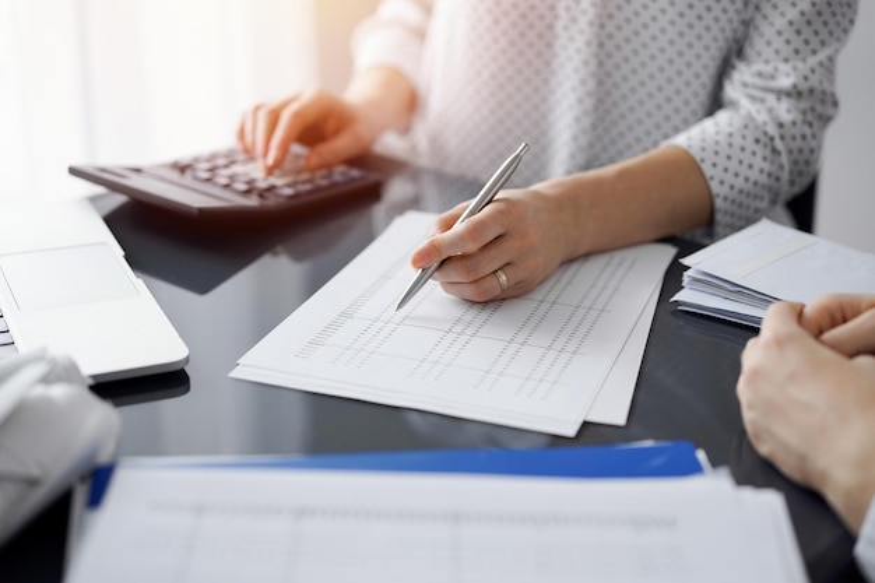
- Please identify which of the blue folder and the white printed document at 470,339 is nearest the camera.
- The nearer one is the blue folder.
- The silver pen at 467,214 — depth? I need it in centimetres.
- 86.5 centimetres.
- Say which is more distant from the camera: the point at 561,319 or the point at 460,463.
- The point at 561,319 sits farther back.
- How far into the scene is the point at 716,325, counting from the camera? I need it in centimetres.
- It's about 83.2 centimetres away.
